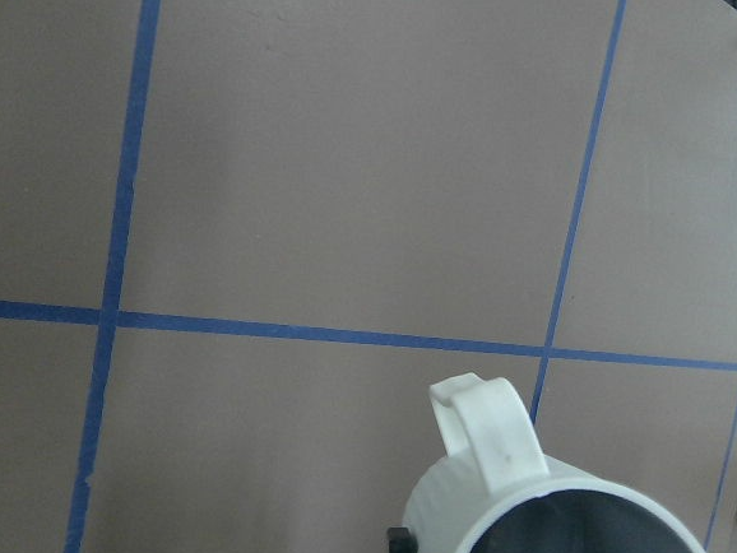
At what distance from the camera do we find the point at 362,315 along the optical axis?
0.46 meters

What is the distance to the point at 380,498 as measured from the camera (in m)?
0.49

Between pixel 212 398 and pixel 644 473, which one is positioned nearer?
pixel 212 398

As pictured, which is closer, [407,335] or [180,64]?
[180,64]

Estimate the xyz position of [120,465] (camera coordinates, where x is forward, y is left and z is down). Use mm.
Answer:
(379, 158, 121)

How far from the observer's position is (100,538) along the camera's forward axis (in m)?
0.38

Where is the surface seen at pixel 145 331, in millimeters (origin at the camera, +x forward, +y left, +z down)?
(376, 140, 35)

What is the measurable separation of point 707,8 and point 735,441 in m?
0.56

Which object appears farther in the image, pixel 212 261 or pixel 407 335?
pixel 407 335

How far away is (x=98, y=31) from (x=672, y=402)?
0.69 metres

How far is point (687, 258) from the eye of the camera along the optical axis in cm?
67.2

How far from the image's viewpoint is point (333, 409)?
0.45 metres

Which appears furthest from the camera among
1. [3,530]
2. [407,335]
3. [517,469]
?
[407,335]

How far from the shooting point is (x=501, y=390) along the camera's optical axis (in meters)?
0.17

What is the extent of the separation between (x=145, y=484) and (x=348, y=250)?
0.691 ft

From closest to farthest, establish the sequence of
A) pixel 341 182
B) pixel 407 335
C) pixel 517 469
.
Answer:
pixel 517 469, pixel 341 182, pixel 407 335

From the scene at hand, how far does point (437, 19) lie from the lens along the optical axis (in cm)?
45.5

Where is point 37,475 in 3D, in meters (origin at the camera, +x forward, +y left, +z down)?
(0.354, 0.197, 0.119)

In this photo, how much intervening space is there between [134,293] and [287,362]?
0.12 meters

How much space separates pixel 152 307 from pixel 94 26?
16.6 centimetres

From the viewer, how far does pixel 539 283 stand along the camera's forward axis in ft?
1.81

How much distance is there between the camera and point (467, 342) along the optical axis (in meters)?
0.52

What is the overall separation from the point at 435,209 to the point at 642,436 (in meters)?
0.40
